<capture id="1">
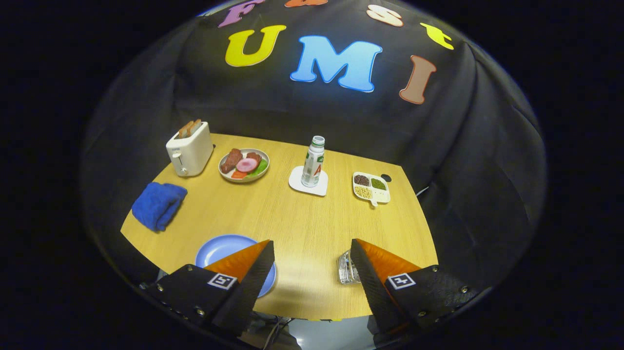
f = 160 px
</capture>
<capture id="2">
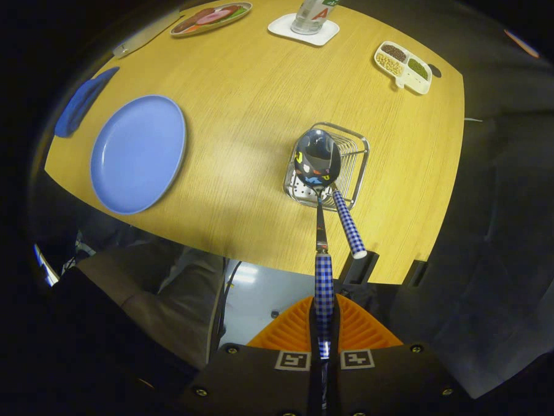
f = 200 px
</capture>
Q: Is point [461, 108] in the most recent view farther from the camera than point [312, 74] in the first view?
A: no
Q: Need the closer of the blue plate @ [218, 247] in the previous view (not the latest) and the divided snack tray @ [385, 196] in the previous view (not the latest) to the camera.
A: the blue plate
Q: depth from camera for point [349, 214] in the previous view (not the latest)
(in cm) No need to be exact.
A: 49 cm
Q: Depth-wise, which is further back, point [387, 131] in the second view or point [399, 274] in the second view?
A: point [399, 274] in the second view
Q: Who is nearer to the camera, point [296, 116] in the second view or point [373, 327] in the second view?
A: point [373, 327] in the second view
